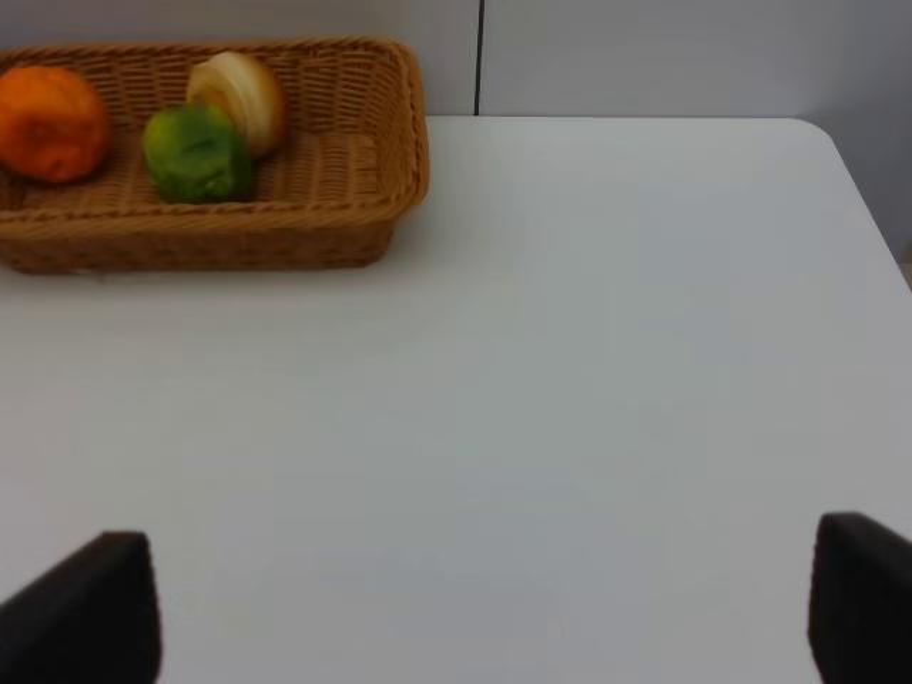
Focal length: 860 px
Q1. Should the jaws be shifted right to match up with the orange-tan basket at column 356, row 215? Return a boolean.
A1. False

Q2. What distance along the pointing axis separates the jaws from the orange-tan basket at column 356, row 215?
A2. About 381 mm

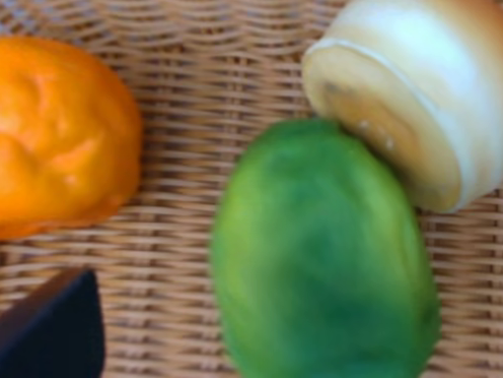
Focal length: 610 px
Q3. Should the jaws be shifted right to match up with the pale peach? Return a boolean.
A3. True

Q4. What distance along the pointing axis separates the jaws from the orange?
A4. About 53 mm

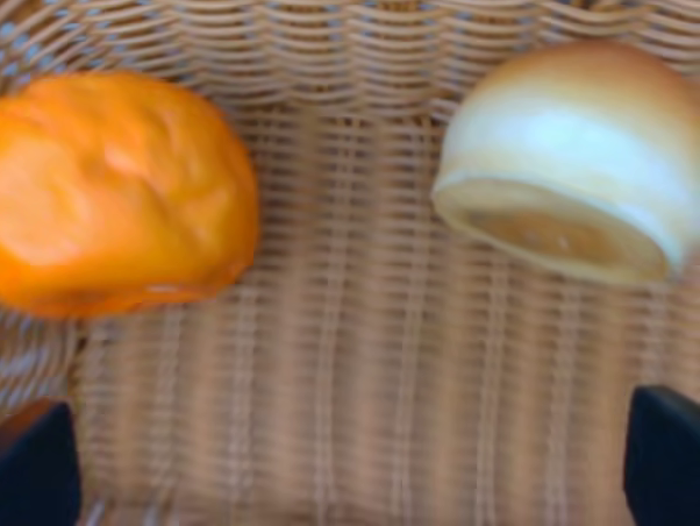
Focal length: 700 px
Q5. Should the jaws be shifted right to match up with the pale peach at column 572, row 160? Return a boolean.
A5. True

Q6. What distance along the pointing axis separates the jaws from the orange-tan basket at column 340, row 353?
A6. About 94 mm

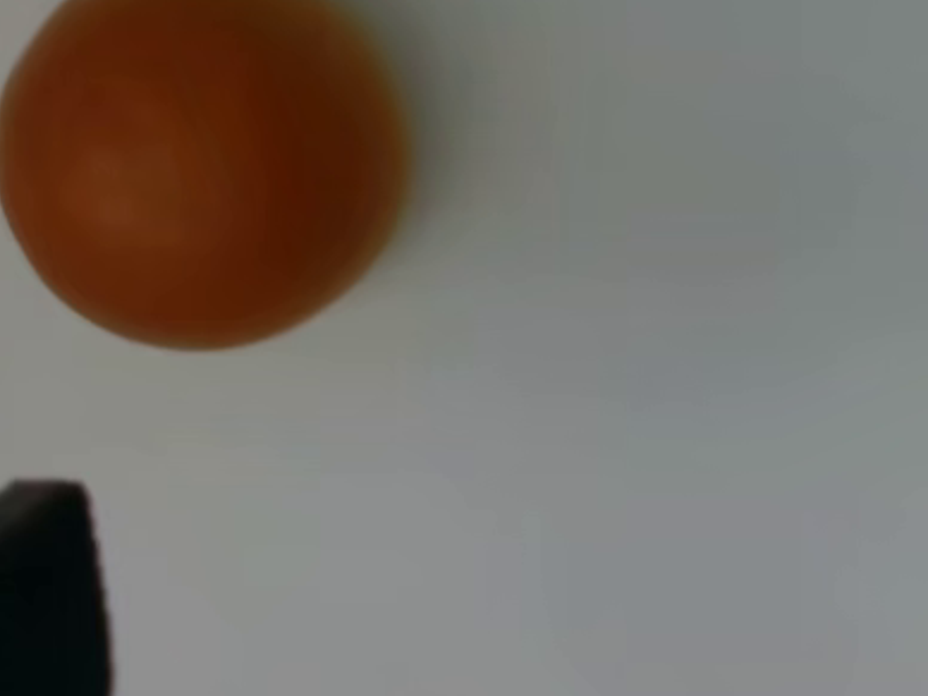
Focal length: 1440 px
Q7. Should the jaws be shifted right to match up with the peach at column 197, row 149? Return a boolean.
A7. False

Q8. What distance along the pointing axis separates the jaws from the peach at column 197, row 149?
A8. About 111 mm

